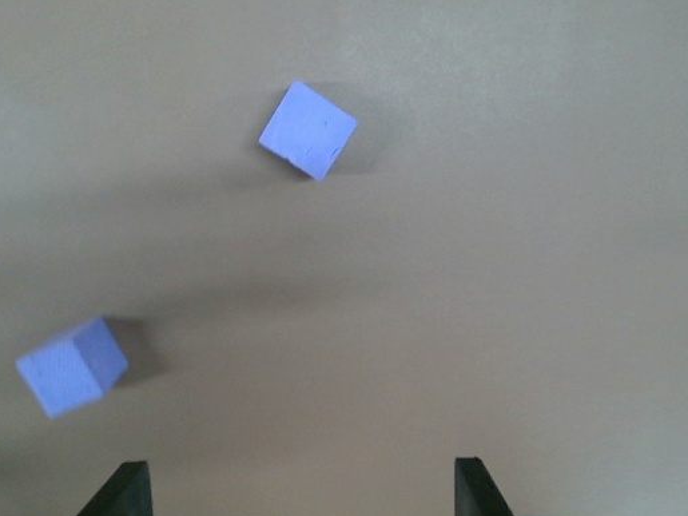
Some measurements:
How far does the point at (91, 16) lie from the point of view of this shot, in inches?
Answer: 17.7 in
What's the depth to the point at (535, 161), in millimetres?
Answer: 488 mm
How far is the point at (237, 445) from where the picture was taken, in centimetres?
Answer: 55.5 cm
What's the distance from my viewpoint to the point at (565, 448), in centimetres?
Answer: 56.5 cm
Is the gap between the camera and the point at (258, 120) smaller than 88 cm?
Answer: Yes
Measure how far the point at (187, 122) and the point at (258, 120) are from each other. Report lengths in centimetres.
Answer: 6.4 cm
